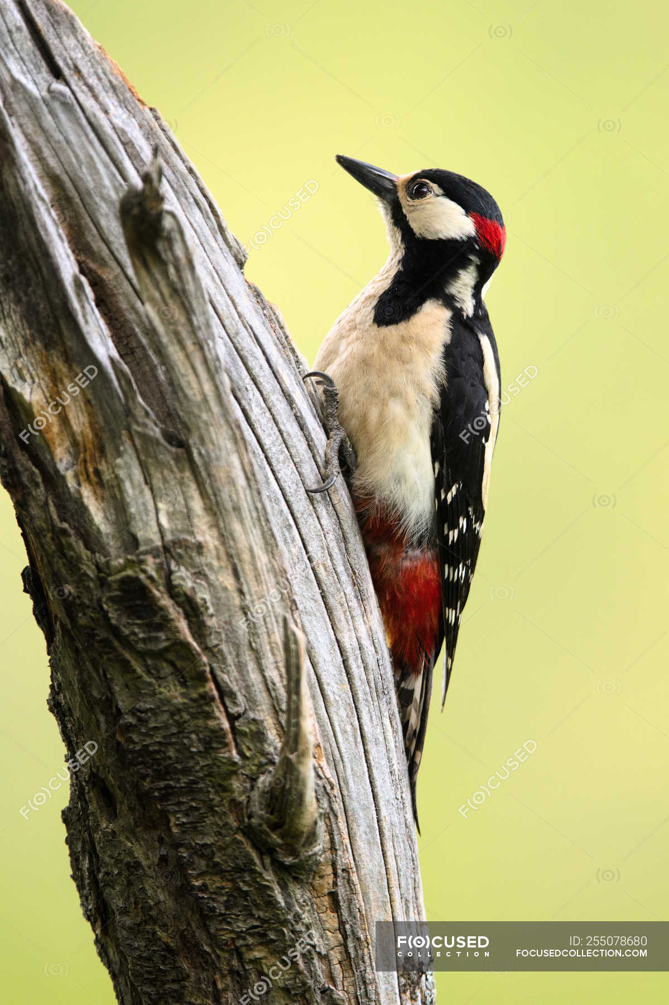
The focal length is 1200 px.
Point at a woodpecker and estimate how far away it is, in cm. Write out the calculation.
Position in the image: (419, 417)
Edge pixels: (414, 814), (424, 171)
Size in the image = √((424 − 414)² + (814 − 171)²) = 643 px
True size ≈ 20.5 cm
Distance = focal length × true size ÷ size in the image = 1200 × 20.5 ÷ 643 = 38.3 cm
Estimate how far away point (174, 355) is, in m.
0.28
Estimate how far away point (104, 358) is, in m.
0.27
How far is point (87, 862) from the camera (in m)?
0.30
